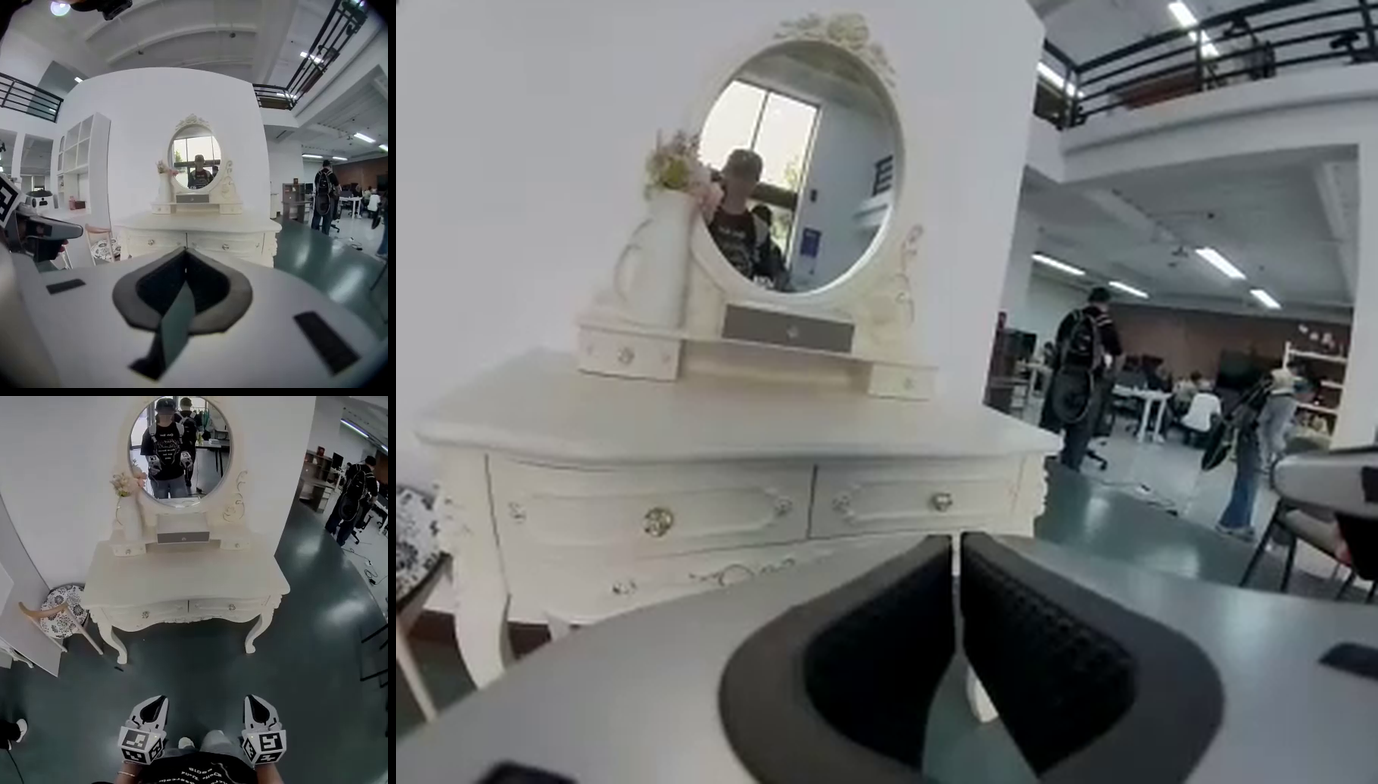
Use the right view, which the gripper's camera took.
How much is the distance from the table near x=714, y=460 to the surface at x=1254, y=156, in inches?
Just about 121.3 inches.
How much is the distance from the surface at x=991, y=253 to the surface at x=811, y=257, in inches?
Just about 20.5 inches.
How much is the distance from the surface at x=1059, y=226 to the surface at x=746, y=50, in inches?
Just about 172.2 inches.
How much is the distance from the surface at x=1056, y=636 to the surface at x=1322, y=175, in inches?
Just about 131.4 inches.
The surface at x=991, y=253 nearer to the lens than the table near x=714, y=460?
No
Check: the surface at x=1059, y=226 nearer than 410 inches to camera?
Yes
